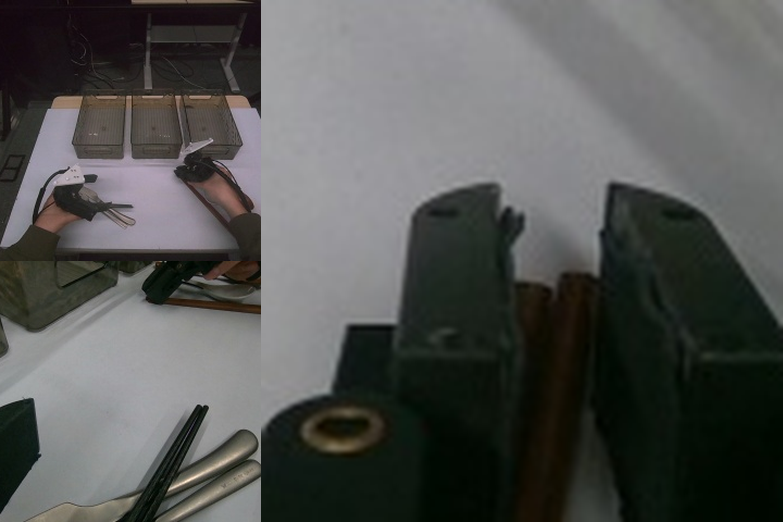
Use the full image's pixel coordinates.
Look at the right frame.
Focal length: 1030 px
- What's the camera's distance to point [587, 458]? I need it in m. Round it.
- About 0.09 m.
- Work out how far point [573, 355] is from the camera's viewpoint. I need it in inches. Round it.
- About 4 in.
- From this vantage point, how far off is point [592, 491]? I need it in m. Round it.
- About 0.10 m.
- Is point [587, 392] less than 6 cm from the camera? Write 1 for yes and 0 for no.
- 0
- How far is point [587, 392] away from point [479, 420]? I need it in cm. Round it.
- About 3 cm.
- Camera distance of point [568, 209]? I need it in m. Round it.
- About 0.12 m.
